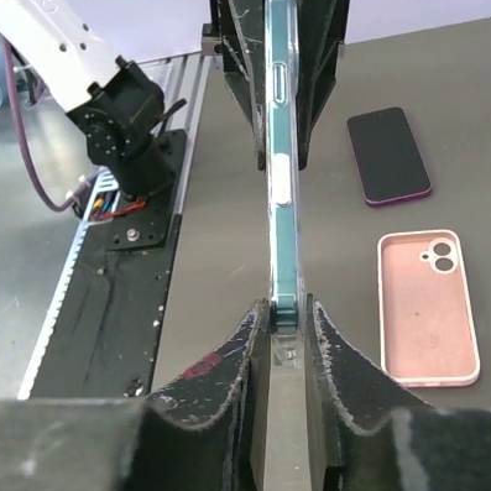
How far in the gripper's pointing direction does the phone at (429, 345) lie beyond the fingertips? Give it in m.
0.112 m

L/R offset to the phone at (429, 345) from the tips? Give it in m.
0.110 m right

